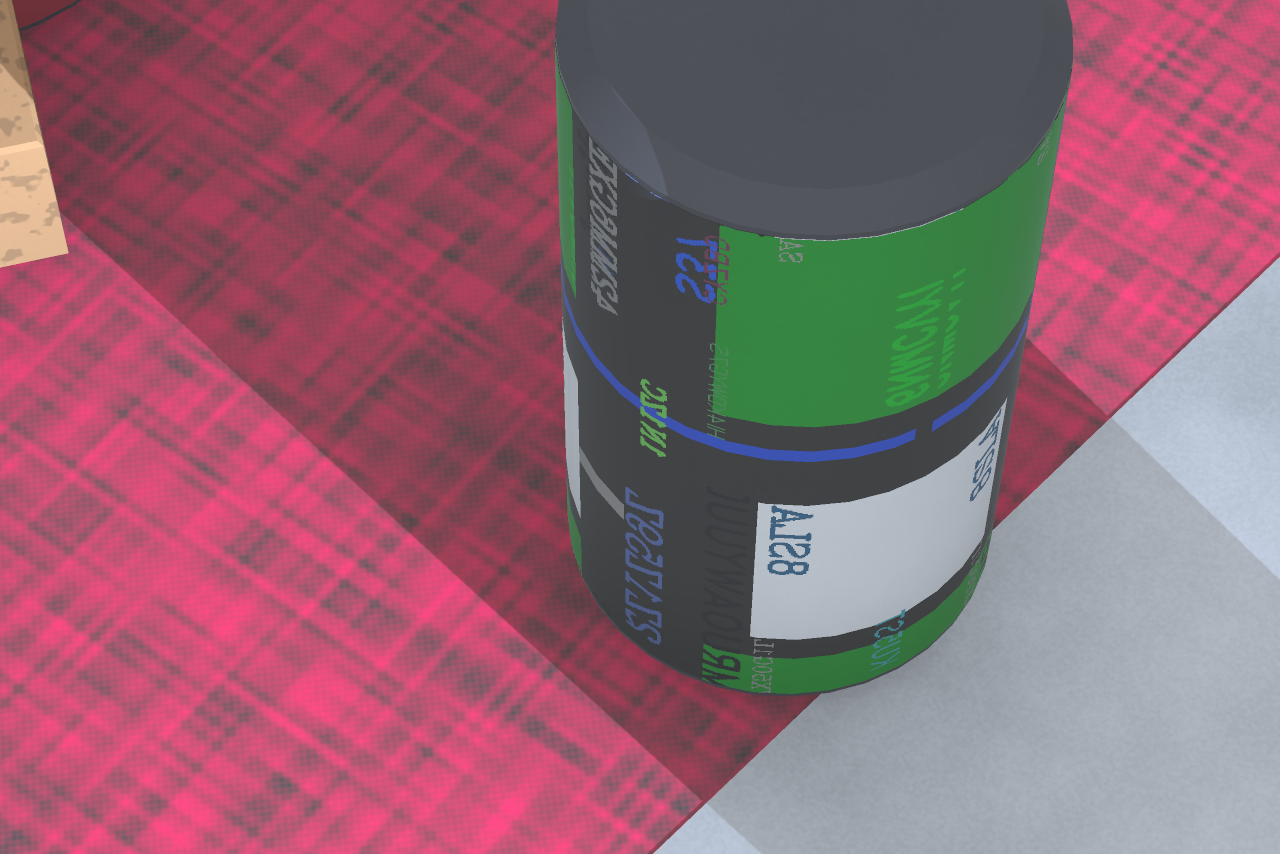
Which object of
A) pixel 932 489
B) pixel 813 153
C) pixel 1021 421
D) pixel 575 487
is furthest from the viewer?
pixel 1021 421

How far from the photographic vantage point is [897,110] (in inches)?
15.96

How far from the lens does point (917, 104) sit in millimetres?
406

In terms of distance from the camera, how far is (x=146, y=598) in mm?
508

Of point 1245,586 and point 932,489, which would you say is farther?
point 1245,586

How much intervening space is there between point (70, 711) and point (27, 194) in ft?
0.29

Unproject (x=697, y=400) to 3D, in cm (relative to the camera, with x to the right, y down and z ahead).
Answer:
(0.8, -0.4, 43.5)

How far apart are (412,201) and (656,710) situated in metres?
0.11

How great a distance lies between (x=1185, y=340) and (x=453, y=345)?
0.393 feet

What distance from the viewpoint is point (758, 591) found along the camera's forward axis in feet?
1.54

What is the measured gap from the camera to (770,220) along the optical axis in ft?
1.31

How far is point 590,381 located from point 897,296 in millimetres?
59

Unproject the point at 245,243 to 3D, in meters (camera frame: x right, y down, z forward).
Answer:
(-0.066, -0.031, 0.547)

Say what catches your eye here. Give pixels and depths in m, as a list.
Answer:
- can (796, 316): 0.414 m

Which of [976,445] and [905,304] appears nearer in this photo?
[905,304]

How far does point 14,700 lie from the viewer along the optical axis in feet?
1.64

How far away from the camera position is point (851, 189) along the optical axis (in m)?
0.40

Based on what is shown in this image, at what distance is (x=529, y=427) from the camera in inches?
20.74
